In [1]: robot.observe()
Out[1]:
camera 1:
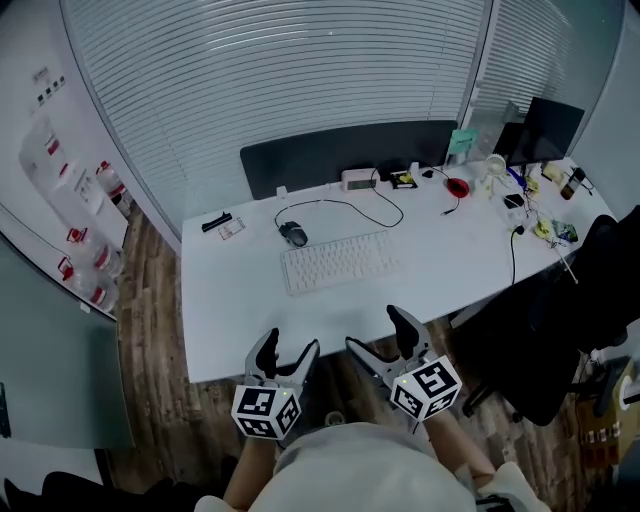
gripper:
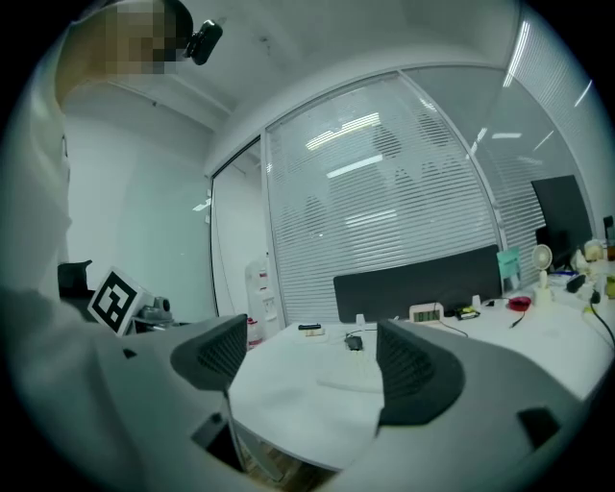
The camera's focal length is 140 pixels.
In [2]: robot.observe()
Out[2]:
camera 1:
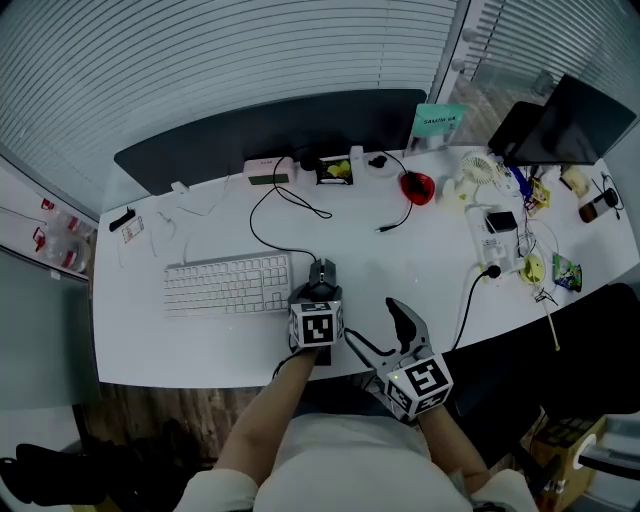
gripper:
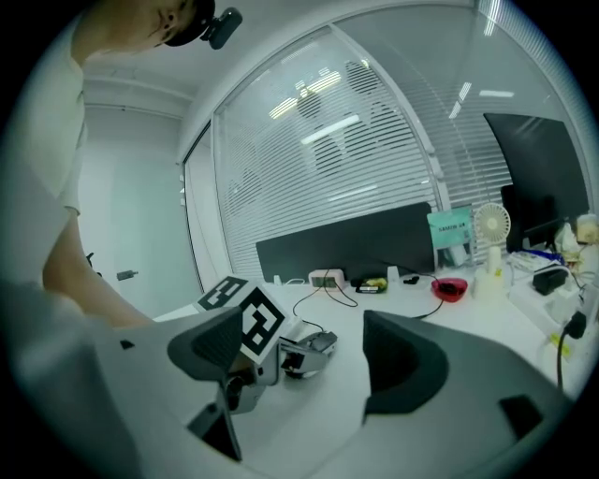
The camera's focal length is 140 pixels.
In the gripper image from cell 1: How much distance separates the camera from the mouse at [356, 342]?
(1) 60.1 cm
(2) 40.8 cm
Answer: 2
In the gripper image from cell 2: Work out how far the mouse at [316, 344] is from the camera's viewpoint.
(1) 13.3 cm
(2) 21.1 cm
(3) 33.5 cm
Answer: 2
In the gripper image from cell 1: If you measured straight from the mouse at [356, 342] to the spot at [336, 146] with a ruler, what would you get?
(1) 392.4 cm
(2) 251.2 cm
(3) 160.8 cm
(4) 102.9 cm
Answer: 4
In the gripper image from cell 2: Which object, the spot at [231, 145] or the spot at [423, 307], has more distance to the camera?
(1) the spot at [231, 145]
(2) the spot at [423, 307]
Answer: 1
